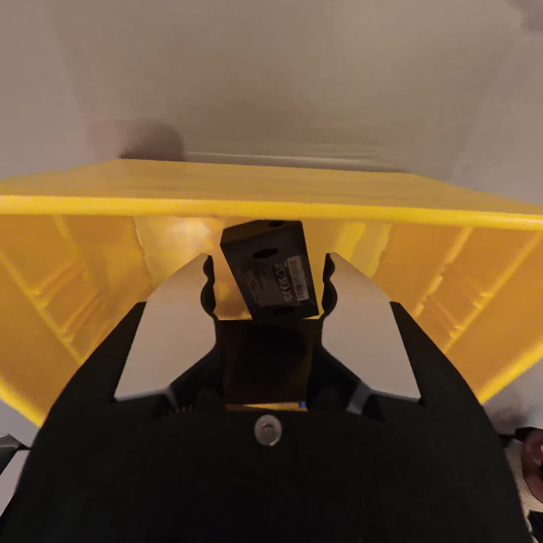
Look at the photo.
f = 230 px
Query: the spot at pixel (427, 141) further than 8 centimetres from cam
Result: yes
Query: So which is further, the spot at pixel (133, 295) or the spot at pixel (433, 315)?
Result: the spot at pixel (133, 295)
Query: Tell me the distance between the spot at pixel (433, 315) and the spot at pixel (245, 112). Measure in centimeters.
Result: 16.1 centimetres
